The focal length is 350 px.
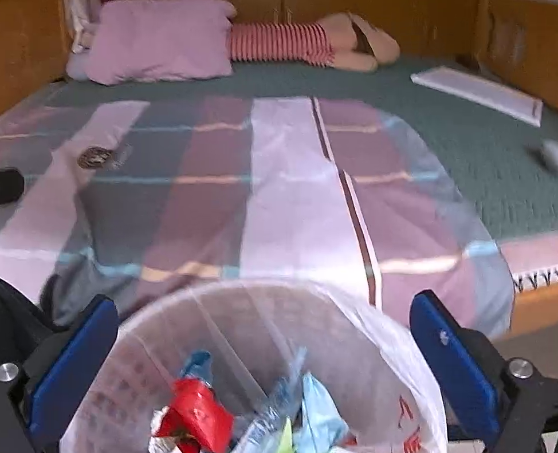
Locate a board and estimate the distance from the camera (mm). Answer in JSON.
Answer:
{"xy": [477, 90], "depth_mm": 1113}

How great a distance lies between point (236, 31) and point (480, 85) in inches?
39.71

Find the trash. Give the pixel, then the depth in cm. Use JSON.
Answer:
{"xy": [247, 448], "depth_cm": 25.0}

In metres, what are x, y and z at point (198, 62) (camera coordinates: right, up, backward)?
(-0.258, 0.524, -1.025)

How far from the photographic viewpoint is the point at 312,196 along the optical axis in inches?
20.44

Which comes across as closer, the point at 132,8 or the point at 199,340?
the point at 199,340

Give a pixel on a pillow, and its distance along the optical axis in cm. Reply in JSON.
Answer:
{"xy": [156, 44], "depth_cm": 100.7}

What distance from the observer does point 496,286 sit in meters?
0.40

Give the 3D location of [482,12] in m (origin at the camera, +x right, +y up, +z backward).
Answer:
(1.112, 1.112, -1.401)

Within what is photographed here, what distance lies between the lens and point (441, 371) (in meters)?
0.09

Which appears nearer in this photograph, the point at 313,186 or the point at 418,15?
the point at 313,186

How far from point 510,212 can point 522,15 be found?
134.0 centimetres

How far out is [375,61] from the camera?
119.4 centimetres

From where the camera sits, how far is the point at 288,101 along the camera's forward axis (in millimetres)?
857

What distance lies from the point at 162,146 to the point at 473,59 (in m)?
1.70

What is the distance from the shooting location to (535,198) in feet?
1.79

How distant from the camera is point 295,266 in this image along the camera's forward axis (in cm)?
40.9

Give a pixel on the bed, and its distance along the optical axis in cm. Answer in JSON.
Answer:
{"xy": [271, 180], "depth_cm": 54.8}

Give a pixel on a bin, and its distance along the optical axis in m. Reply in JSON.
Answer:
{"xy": [377, 316], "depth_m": 0.281}

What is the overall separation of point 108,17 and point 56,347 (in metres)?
1.31

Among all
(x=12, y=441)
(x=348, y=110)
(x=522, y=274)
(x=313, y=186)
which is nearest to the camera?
(x=12, y=441)

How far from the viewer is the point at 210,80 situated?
3.333 feet
